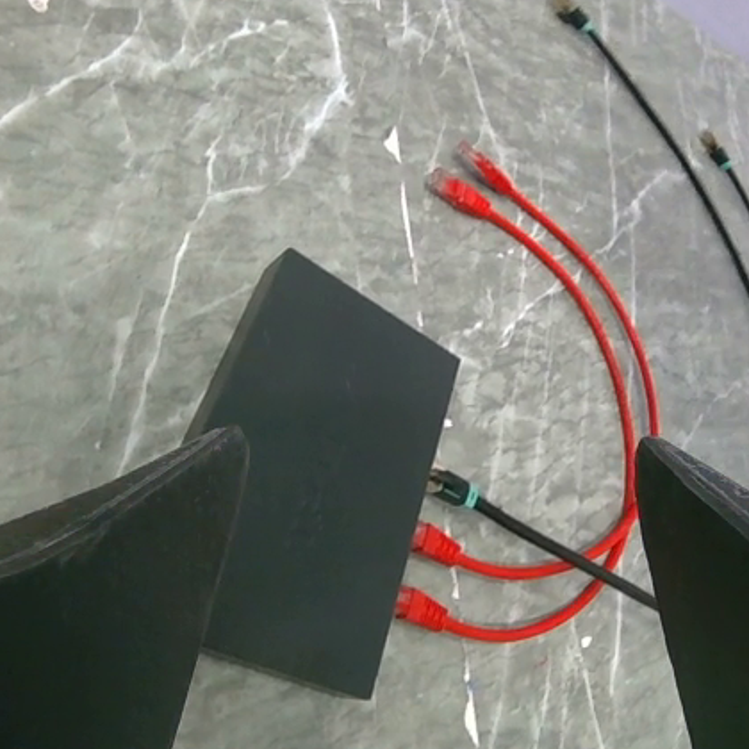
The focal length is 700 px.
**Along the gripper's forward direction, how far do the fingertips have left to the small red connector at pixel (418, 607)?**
29 millimeters

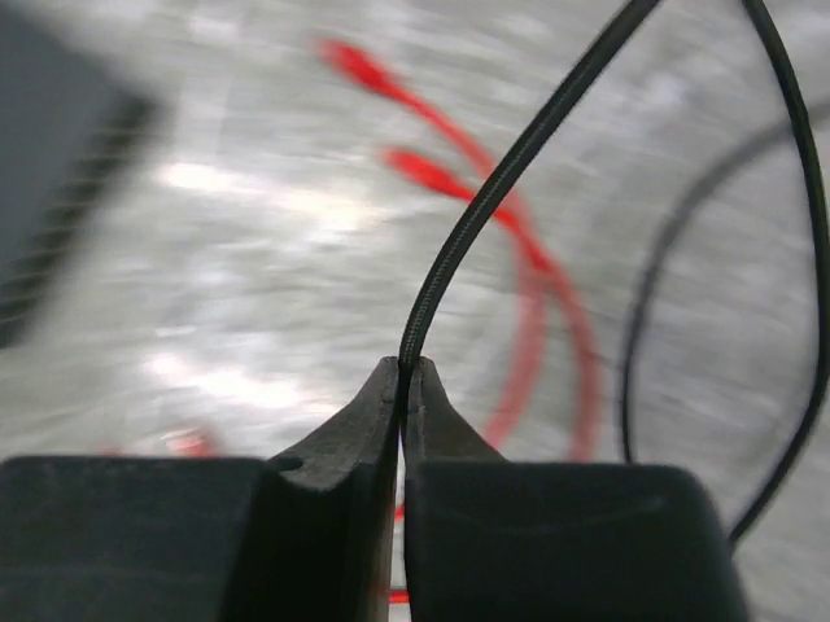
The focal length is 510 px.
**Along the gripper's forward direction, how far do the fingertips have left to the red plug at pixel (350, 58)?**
183 millimeters

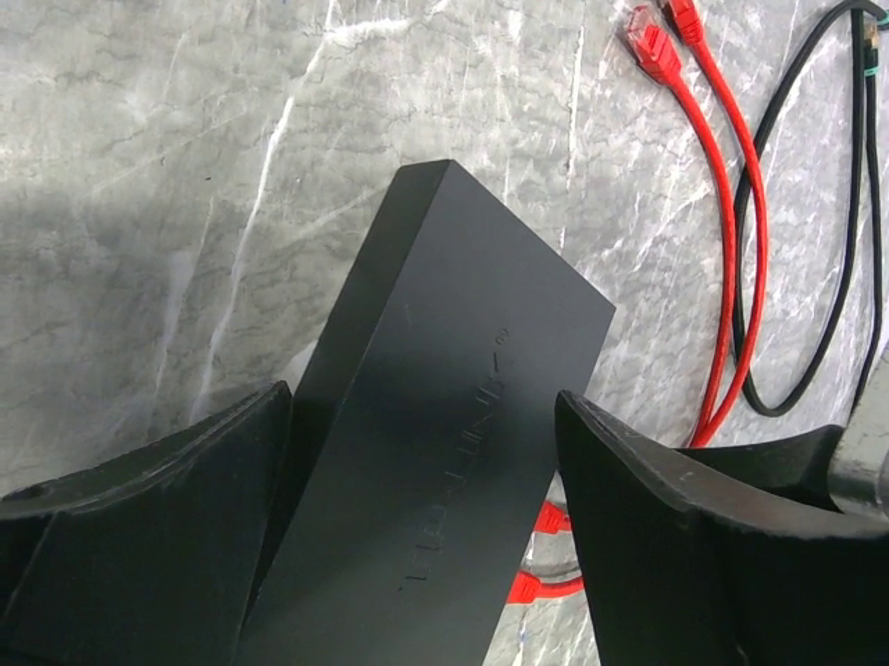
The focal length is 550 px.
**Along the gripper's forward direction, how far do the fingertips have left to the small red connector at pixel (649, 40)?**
163 millimeters

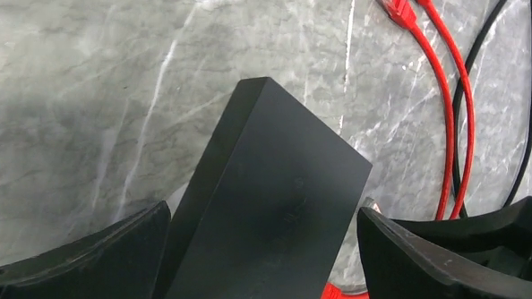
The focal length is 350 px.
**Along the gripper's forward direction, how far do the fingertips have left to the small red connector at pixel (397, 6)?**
165 millimeters

